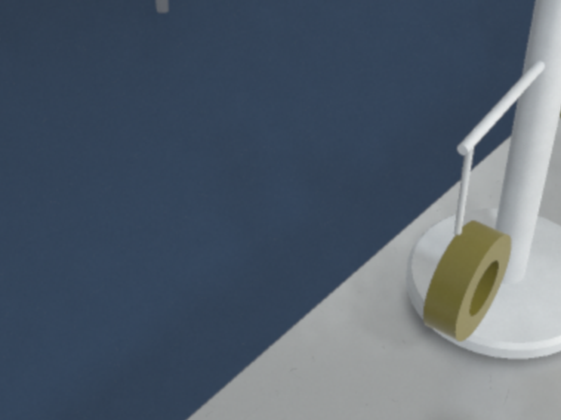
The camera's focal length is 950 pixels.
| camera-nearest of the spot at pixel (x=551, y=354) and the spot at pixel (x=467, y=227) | The spot at pixel (x=467, y=227). |
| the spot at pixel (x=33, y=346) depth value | 150 cm. |
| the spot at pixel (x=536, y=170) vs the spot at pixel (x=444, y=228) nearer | The spot at pixel (x=536, y=170). |
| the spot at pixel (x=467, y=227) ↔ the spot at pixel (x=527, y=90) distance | 8 cm. |
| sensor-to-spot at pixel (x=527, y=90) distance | 50 cm. |
